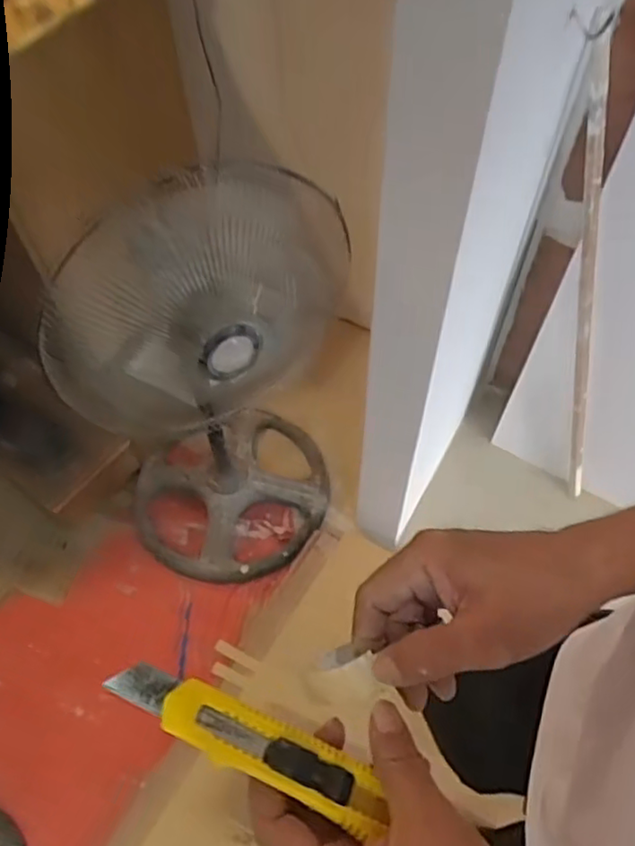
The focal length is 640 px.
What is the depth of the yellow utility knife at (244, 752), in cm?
29.7
